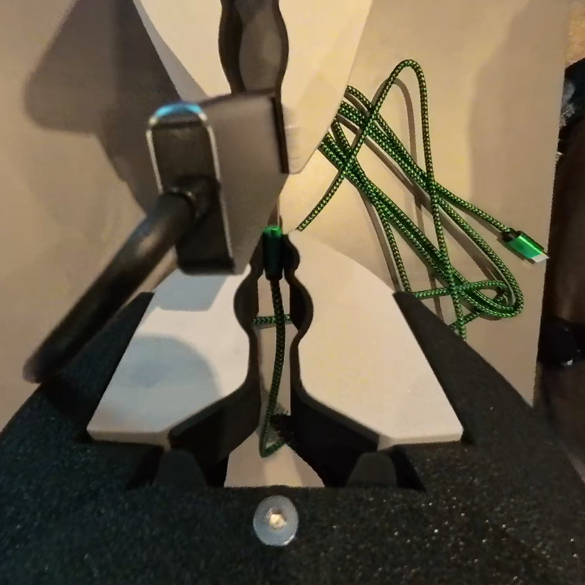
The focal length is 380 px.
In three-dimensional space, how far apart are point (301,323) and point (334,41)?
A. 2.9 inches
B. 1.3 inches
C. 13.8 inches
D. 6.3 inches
A
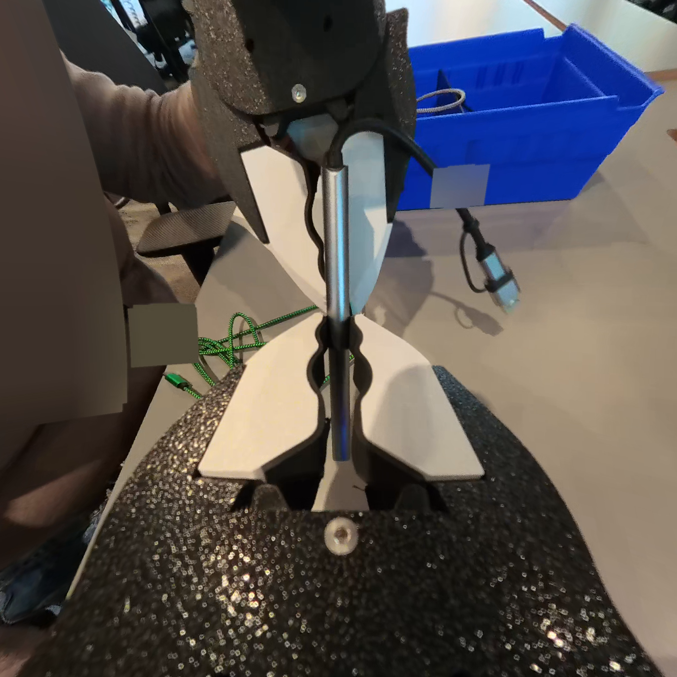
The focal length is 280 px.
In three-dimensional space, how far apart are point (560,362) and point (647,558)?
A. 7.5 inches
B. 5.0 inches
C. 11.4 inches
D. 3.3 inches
B
